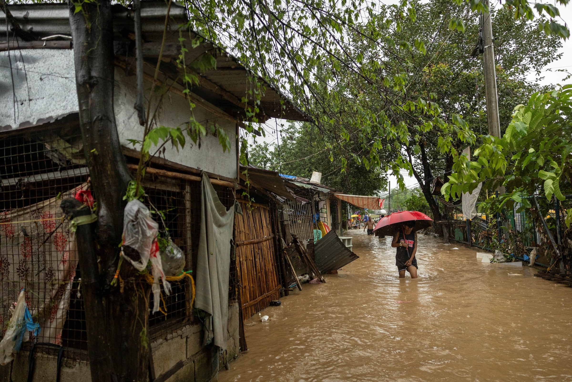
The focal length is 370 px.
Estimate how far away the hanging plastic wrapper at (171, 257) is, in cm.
291.0
